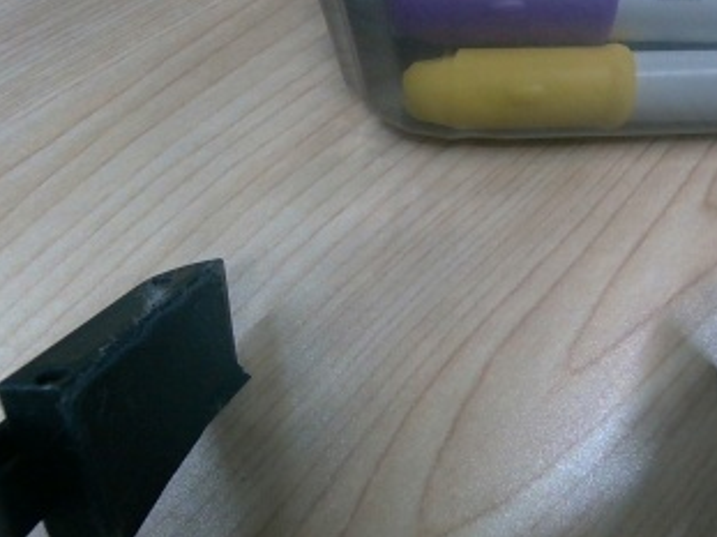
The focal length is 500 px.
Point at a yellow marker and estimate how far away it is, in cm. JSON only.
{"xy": [517, 86], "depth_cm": 10.3}
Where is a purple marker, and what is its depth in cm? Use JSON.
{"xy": [443, 17], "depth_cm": 9.3}
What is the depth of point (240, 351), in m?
0.10
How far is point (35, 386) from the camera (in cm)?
5.3
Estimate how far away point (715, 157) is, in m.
0.12
